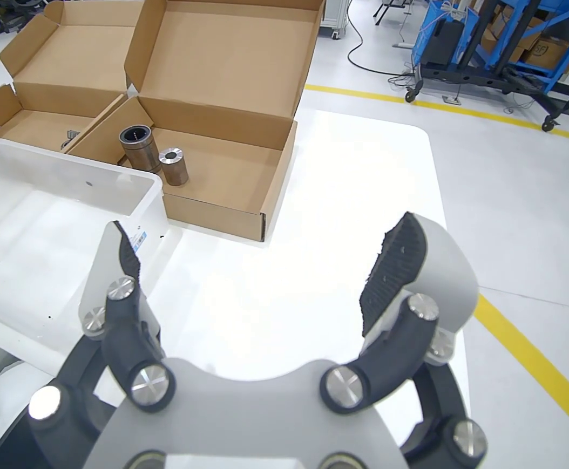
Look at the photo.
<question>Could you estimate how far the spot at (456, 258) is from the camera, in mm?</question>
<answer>83 mm</answer>
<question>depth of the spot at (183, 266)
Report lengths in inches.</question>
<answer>13.4 in</answer>
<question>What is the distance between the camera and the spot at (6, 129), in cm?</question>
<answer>45.4 cm</answer>
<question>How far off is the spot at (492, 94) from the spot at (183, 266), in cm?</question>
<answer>254.2 cm</answer>
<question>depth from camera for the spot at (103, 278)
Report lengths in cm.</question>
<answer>8.3 cm</answer>
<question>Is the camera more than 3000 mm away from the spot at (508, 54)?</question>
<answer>nope</answer>
